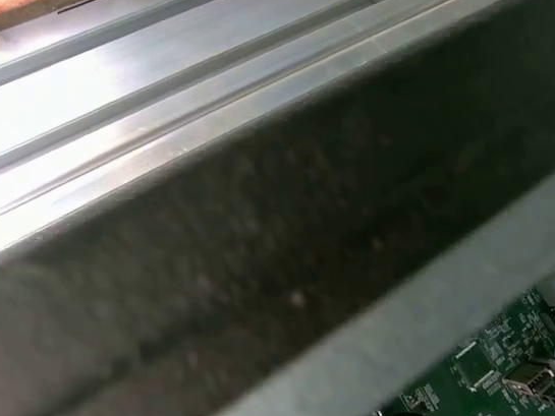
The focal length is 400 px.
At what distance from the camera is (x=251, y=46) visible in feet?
0.718

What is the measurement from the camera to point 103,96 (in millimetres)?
199

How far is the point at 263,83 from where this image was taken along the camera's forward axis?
21.5 centimetres

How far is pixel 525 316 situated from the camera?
19.1 cm

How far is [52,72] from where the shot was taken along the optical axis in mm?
197

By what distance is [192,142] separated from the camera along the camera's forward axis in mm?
201

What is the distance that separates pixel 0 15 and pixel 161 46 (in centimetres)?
7.3

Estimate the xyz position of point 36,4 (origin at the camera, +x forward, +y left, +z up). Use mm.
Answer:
(195, 116, 98)

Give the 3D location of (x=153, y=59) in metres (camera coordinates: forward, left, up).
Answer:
(0.207, 0.063, 0.076)

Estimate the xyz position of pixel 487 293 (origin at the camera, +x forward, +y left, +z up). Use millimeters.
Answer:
(26, -14, -6)

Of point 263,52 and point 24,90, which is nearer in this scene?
point 24,90

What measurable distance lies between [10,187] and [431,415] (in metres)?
0.214

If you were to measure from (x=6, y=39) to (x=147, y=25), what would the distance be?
0.217 feet

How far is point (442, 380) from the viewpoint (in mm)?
177

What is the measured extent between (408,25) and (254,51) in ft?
0.313

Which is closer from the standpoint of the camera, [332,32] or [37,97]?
[37,97]

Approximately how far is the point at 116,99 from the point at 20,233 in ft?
0.252

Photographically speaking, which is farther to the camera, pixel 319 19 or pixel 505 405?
pixel 319 19

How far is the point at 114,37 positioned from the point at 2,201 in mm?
97

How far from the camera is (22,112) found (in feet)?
0.623

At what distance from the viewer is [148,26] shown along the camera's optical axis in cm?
21.1
